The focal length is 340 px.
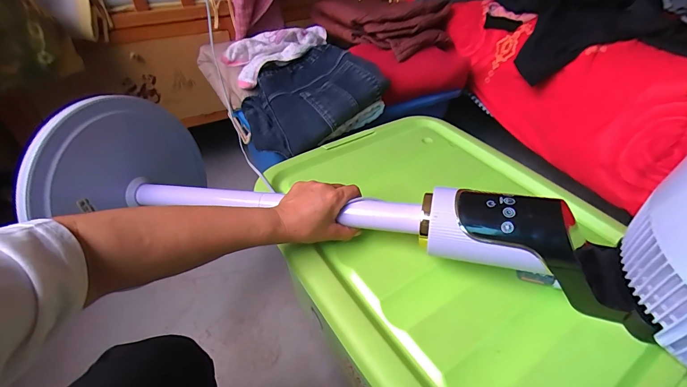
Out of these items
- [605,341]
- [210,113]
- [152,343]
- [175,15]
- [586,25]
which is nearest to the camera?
[605,341]

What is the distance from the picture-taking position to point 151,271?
35.3 cm

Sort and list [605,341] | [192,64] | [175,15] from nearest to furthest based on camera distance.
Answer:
[605,341] < [175,15] < [192,64]

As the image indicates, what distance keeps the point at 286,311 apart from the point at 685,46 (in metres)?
0.99

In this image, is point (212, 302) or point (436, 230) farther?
point (212, 302)

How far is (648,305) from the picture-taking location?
0.37 meters

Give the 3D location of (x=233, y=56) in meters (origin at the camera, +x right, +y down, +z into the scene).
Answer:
(-0.260, -0.323, 0.799)

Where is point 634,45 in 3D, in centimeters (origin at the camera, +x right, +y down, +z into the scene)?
(58.3, -29.7, 67.9)

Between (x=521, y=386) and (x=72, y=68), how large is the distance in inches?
37.35

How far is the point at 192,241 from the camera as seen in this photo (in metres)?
0.36

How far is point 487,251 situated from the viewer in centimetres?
39.4

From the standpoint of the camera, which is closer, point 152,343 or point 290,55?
point 152,343

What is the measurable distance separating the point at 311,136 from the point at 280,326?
447 millimetres

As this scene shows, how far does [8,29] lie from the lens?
59.9cm

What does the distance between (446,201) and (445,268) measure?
4.40 inches

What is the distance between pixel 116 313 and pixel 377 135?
2.438ft

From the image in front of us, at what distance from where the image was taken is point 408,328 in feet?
1.33

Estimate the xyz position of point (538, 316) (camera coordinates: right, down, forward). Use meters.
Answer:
(0.238, 0.150, 0.413)

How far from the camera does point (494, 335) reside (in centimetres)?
39.7

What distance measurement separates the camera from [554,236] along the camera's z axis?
36.6cm

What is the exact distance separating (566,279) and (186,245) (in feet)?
1.37

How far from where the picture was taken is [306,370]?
0.73 metres

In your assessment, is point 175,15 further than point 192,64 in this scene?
No
